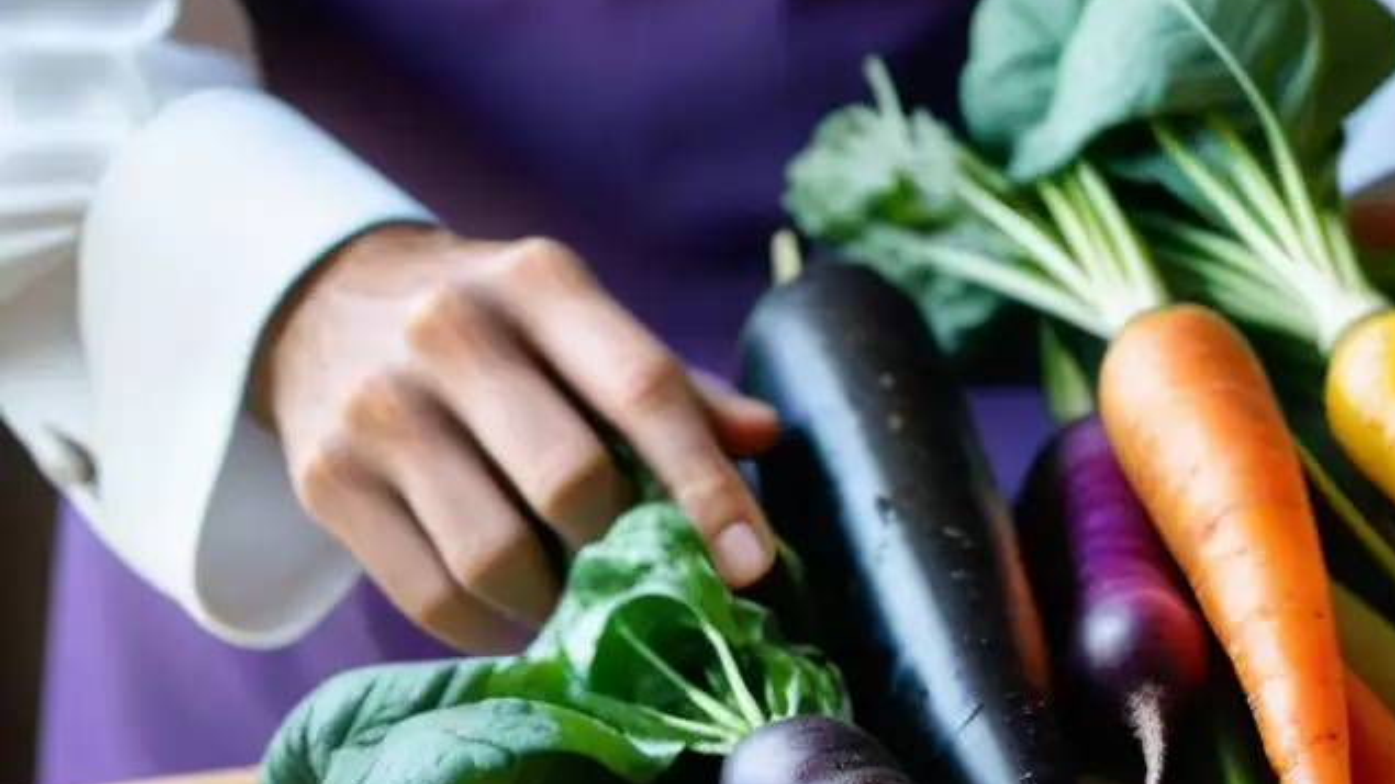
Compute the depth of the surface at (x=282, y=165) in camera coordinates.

About 102.6 cm.

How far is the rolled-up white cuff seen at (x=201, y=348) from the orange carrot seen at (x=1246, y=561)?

Estimated: 31.1 cm.

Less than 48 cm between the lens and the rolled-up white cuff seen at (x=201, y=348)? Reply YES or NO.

NO.

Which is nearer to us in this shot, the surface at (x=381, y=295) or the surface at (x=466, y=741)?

The surface at (x=466, y=741).

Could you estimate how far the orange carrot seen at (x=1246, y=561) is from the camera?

Depth: 91.4 cm.

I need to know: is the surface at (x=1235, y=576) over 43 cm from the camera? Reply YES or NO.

YES.

